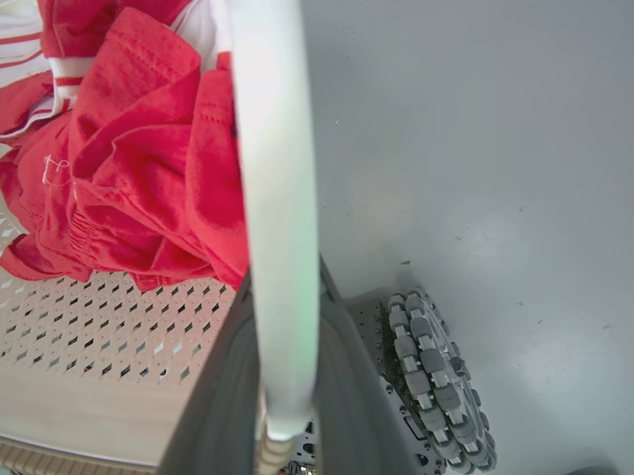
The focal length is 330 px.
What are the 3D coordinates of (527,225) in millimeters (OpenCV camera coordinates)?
(144, -8, 239)

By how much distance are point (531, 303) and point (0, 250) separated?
417 mm

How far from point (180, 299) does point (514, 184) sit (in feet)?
0.809

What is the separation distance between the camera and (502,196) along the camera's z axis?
23.4cm

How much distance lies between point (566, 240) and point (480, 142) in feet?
0.316

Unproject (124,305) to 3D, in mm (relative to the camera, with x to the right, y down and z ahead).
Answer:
(-142, 50, 227)

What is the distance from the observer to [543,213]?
23.9 cm

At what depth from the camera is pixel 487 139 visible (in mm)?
229

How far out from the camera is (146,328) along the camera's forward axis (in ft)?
0.712

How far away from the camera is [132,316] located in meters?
0.222

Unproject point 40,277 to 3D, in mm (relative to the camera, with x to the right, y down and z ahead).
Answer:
(-207, 30, 221)

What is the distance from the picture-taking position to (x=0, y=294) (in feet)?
0.715

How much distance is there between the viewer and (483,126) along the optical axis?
0.230 metres

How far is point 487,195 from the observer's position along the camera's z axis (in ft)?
0.768

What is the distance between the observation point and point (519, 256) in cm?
24.7
